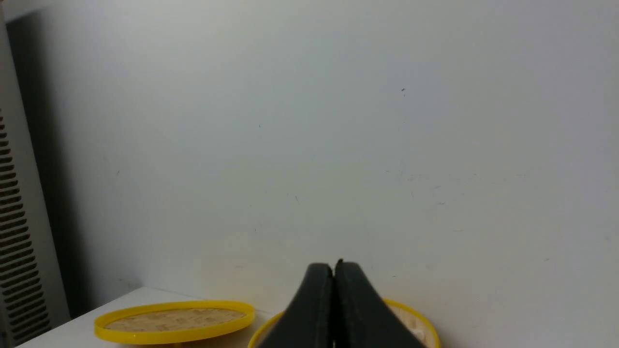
the spot at x=164, y=50 depth from viewpoint (cm): 78
the spot at x=8, y=101/the spot at x=417, y=192 farther from lens: spot at x=8, y=101
Euclidean the spot at x=327, y=194–the spot at x=8, y=101 (cm): 76
